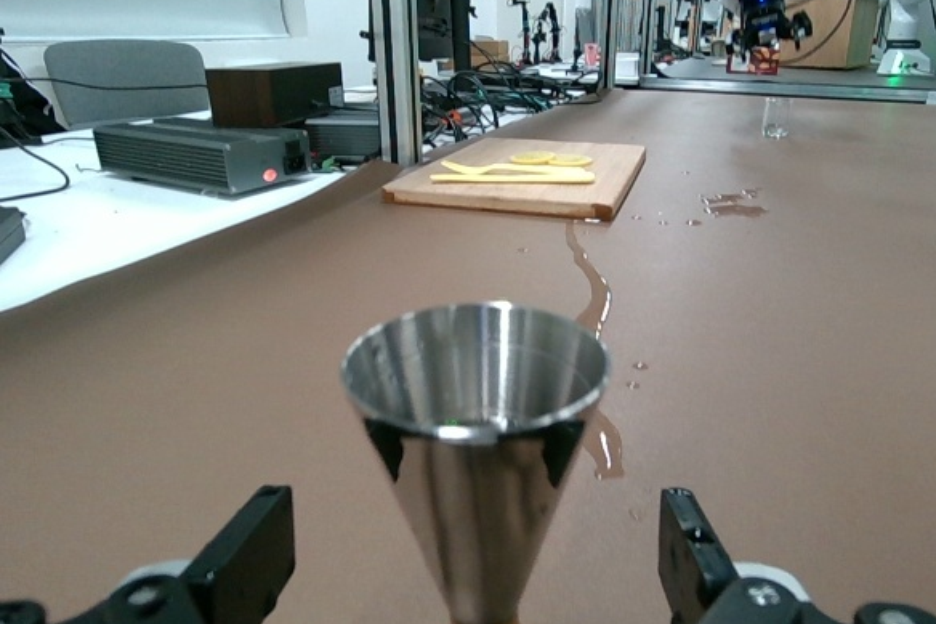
Please say distance from gripper finger tip until the small steel cone-shaped jigger at (475,395). Give it in mm. Digits only.
53

